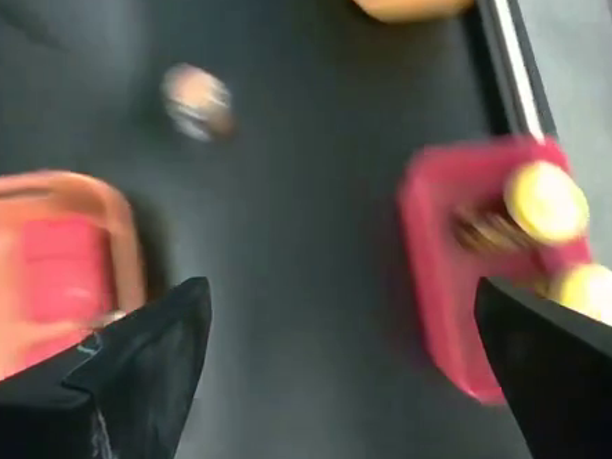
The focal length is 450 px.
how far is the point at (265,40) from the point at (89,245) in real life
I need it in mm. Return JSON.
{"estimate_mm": 236}

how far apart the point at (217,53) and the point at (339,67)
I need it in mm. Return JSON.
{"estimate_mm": 108}

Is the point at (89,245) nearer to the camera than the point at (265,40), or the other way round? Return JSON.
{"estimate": "point at (89,245)"}

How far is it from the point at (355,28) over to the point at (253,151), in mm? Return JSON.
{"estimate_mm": 152}

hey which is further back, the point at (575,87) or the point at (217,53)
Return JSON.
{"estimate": "point at (575,87)"}

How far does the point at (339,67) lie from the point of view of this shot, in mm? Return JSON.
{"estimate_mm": 403}

